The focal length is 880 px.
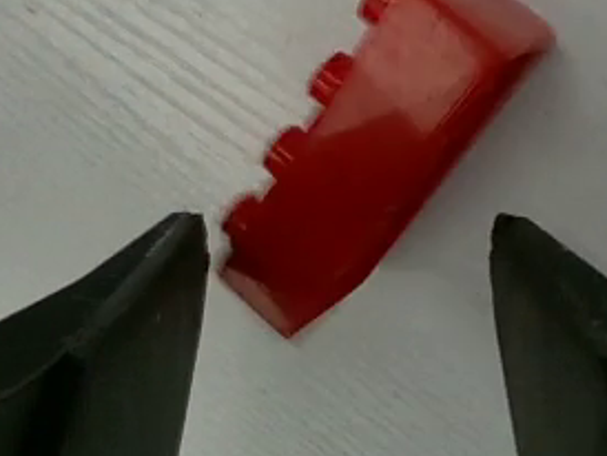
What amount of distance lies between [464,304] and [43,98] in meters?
0.101

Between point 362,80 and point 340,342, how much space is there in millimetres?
88

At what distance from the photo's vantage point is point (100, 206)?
198 mm

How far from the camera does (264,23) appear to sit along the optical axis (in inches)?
6.74

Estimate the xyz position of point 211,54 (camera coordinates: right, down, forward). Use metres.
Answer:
(-0.019, -0.036, 0.177)

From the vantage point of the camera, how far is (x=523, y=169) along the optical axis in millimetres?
166

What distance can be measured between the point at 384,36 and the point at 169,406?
0.062 meters

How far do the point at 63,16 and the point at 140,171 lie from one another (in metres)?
0.037

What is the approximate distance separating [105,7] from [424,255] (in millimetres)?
84

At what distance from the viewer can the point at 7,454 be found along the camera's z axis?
0.072 m

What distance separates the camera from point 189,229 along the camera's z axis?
0.145 m

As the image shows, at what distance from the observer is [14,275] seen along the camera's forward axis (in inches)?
8.34

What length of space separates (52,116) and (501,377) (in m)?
0.111

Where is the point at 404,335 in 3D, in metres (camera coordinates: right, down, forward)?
(0.021, 0.022, 0.186)

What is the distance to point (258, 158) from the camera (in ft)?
0.598

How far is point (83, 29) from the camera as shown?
18.4 cm

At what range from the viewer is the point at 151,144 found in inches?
7.42

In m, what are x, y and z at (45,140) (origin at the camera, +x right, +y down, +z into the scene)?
(-0.057, -0.020, 0.197)
